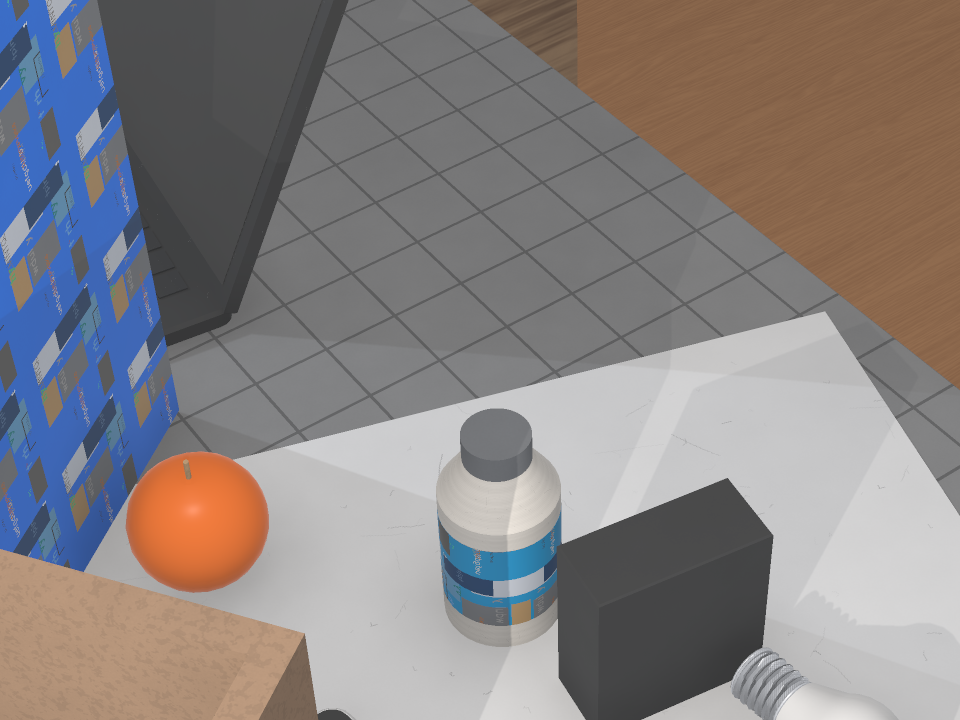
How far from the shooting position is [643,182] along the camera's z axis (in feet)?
3.669

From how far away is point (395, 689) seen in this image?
875 millimetres

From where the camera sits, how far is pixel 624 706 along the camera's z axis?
0.845 metres

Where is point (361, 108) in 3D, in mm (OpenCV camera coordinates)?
(-69, -147, 1177)

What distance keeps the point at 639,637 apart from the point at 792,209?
4.611ft

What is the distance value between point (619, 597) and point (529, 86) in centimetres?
46.9

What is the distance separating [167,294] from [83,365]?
16.4cm

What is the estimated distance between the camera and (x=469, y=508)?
0.838 meters

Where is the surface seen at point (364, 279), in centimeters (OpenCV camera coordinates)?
(-6.1, -4.3, 106.9)

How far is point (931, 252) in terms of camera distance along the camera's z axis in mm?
2110

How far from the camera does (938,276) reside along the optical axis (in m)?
2.083

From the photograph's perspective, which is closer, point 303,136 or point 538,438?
point 538,438

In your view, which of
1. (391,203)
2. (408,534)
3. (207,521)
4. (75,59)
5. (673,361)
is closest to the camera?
(75,59)

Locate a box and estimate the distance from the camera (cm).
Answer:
[662, 603], 80.9 cm

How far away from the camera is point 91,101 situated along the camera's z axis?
0.846m

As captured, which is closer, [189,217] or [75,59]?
[75,59]

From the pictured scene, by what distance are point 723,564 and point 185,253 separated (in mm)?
389

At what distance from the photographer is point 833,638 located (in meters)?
0.886
